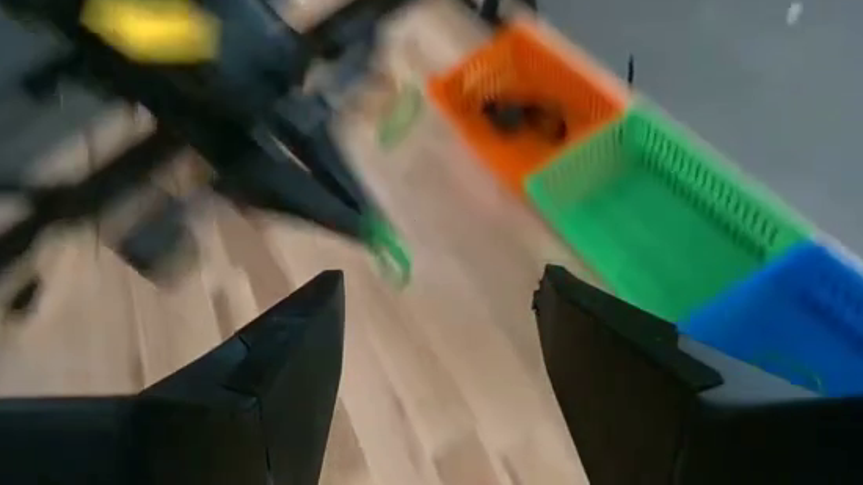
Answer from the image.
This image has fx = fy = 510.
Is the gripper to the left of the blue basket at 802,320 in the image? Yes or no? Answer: Yes
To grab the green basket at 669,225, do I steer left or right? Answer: Right
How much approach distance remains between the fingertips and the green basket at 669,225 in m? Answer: 0.267 m
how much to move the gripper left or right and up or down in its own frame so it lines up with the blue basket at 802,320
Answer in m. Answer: Right by 0.250 m, then down by 0.130 m
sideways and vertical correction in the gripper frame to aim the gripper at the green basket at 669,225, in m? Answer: Right by 0.197 m, then down by 0.097 m
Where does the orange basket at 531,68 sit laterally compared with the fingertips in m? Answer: Right by 0.118 m
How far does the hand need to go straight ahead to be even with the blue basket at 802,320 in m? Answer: 0.186 m
